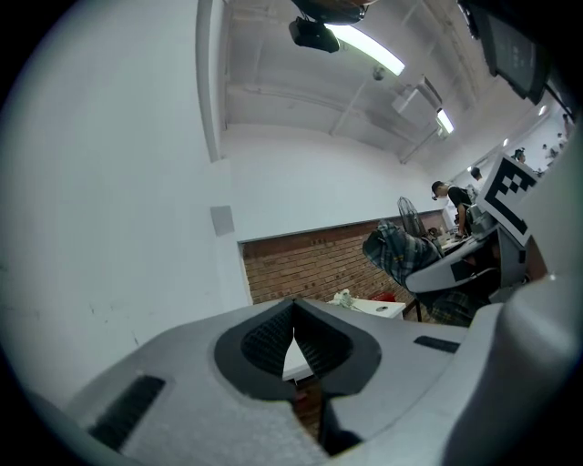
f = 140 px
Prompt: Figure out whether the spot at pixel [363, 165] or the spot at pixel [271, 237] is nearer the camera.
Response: The nearer one is the spot at pixel [271, 237].

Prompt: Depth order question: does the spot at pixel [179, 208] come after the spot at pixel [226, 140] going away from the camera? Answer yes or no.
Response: no

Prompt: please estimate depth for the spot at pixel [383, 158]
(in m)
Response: Roughly 2.45 metres from the viewpoint.

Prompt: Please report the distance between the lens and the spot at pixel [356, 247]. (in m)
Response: 1.60 metres or so.

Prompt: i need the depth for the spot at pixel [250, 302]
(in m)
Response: Depth: 1.02 metres.

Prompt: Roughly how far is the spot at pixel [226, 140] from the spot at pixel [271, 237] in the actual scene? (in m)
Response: Close to 1.37 metres.

